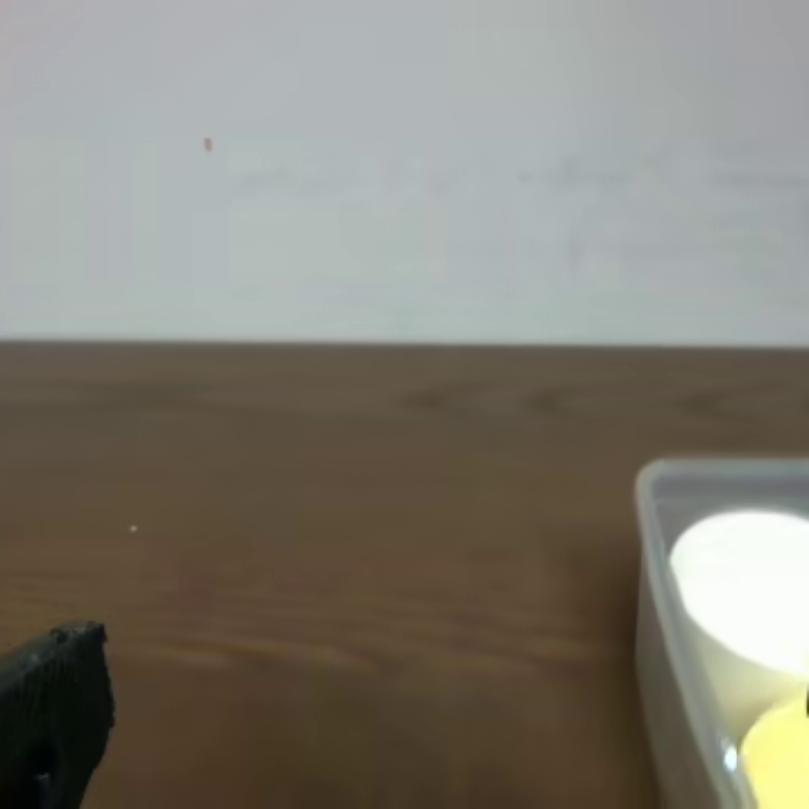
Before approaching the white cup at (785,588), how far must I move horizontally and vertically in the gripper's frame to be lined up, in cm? right: 11cm; down: 9cm
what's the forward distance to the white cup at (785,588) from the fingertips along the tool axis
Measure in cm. 12cm
